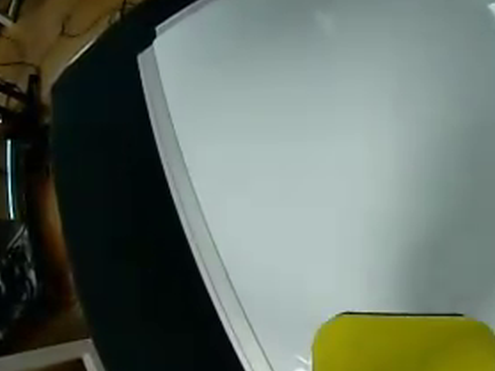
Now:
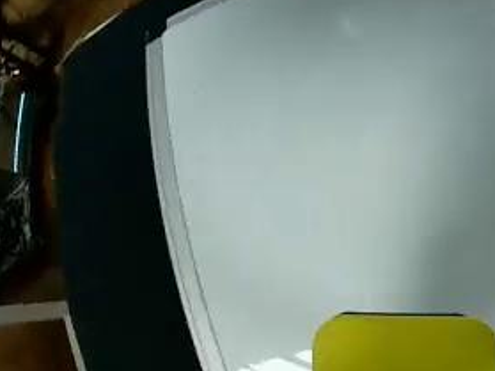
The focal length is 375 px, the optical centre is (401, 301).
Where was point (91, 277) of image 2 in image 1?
[112, 304]
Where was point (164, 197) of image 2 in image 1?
[180, 208]
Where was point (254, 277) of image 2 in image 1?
[290, 272]
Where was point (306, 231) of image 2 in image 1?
[337, 217]
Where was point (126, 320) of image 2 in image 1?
[157, 341]
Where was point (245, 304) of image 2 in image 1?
[284, 301]
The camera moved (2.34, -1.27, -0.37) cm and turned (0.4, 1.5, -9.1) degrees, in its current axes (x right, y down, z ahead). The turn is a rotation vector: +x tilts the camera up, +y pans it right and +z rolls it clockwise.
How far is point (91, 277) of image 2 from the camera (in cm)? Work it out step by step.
In image 1: (112, 304)
Lens distortion: too large to triangulate
Depth by eye ≈ 22.6 cm
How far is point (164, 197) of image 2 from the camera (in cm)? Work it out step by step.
In image 1: (180, 208)
Lens distortion: too large to triangulate
Depth by eye ≈ 22.5 cm
